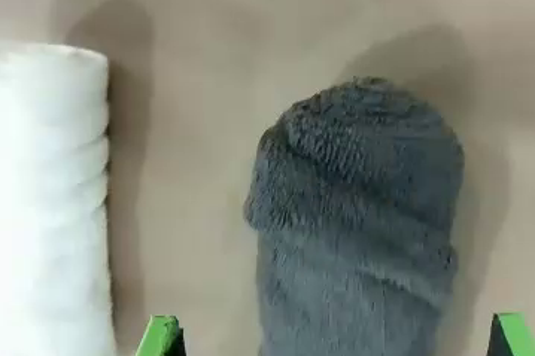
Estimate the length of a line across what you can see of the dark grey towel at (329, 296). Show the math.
Physical size ≈ 6.6 cm
Edge pixels: (258, 291), (447, 305)
Size in pixels = √((447 − 258)² + (305 − 291)²) = 190 px
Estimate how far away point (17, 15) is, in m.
0.28
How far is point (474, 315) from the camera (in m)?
0.23
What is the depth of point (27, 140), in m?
0.22
